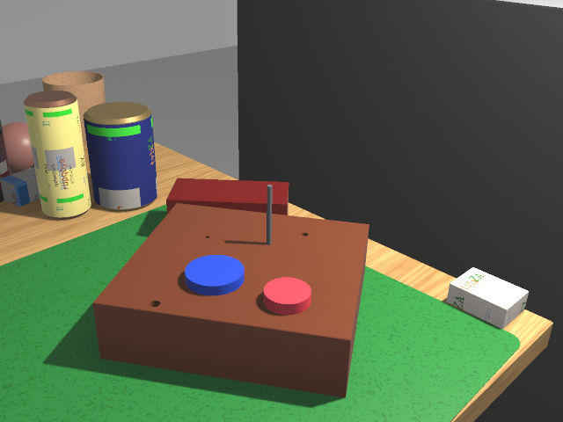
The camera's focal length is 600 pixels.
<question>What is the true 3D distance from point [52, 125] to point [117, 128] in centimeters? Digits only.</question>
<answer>6</answer>
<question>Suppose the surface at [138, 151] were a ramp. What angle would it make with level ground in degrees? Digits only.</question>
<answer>90</answer>
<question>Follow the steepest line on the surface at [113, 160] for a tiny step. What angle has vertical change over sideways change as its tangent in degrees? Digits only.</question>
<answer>90</answer>
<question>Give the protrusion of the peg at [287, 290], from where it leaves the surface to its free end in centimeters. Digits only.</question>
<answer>1</answer>
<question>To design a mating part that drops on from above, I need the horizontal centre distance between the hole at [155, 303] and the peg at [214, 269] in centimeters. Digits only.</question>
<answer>5</answer>
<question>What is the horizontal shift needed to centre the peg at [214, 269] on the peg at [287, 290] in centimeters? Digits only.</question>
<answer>6</answer>
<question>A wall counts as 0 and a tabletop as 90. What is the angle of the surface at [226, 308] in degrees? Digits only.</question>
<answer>90</answer>
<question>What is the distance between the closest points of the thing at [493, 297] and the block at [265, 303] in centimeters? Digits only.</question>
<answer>8</answer>
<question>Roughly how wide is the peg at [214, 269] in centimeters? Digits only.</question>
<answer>5</answer>
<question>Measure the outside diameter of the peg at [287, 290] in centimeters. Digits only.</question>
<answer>4</answer>
